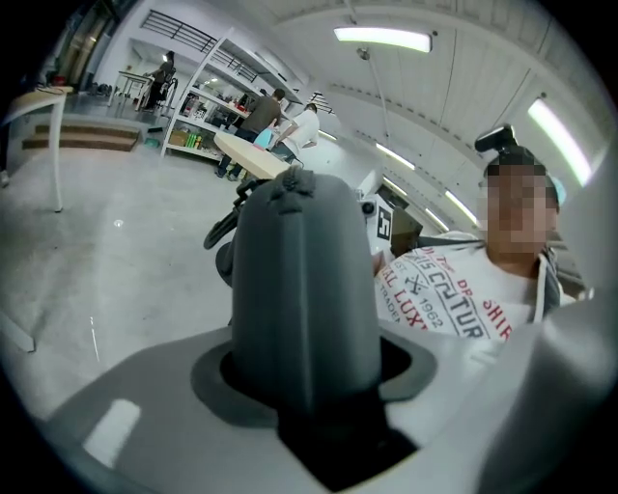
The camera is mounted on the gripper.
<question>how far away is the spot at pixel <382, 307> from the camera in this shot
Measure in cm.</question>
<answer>Estimated at 23.3 cm.</answer>
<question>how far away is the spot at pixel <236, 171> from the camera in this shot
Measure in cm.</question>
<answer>Estimated at 208.2 cm.</answer>
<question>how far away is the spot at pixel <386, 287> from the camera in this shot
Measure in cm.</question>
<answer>Estimated at 24.9 cm.</answer>
